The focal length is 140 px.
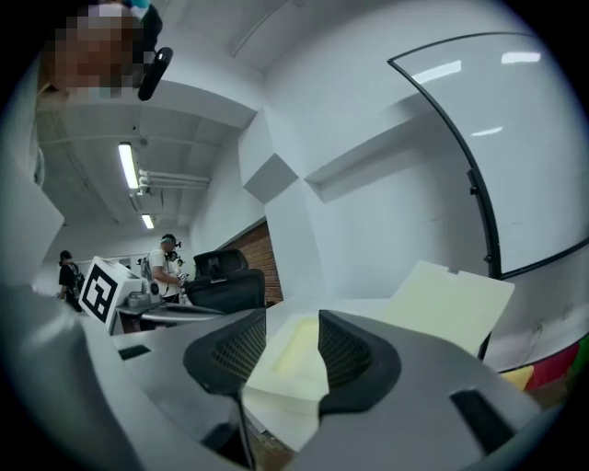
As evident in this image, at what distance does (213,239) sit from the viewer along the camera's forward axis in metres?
2.243

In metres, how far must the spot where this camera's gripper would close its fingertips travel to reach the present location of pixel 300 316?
0.394

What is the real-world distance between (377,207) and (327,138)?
474mm

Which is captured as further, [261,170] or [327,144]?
[261,170]

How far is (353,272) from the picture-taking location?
78.8 centimetres

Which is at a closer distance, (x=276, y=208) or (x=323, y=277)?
(x=323, y=277)

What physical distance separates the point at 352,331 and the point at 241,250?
74.27 inches

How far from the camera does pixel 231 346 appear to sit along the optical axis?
6.2 cm

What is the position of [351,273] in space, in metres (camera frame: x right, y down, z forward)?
(0.348, 0.204, 0.800)

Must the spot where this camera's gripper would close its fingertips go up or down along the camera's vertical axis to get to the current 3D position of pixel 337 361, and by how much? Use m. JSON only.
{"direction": "down", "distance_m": 0.031}

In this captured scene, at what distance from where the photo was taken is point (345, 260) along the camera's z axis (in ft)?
2.698

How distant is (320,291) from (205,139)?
2.642 meters

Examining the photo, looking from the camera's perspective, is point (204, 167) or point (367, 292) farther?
point (204, 167)

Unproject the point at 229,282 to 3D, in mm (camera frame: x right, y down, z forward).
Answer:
(-377, 249, 750)

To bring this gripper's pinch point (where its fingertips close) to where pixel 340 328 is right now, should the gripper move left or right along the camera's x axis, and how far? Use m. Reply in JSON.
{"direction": "right", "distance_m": 0.036}

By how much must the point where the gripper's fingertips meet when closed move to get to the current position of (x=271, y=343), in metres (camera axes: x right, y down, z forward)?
(-0.051, 0.218, 0.205)

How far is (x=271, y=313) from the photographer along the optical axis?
26.30 inches

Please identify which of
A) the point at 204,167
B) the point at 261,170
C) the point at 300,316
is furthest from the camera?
the point at 204,167

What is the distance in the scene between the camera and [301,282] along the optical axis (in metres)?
0.844

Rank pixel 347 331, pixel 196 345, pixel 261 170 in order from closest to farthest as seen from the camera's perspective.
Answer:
pixel 196 345 < pixel 347 331 < pixel 261 170

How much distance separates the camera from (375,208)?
67.4 cm

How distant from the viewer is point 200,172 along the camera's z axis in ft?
7.731

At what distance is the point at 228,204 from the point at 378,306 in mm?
1856

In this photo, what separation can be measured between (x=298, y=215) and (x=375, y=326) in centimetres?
77.3

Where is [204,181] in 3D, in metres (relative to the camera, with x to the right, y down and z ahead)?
(-1.713, -1.127, 2.272)

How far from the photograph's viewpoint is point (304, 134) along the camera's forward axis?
761 mm

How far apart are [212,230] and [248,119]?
6.416 ft
